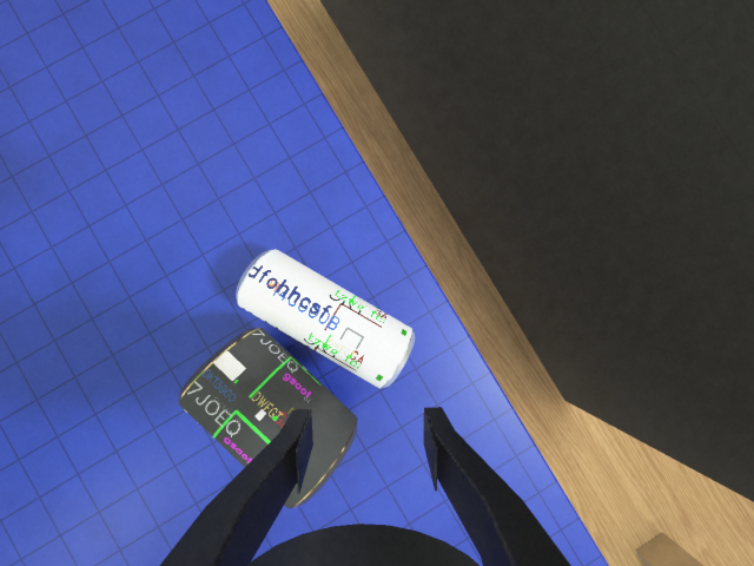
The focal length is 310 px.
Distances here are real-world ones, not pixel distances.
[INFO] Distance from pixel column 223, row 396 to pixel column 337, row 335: 0.081 m
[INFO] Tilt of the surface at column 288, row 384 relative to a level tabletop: 54°
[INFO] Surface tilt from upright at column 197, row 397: 74°
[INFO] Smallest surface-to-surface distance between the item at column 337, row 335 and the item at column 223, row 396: 0.005 m
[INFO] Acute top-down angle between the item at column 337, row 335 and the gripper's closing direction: 31°
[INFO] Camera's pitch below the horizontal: 87°
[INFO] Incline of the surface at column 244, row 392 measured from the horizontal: 20°
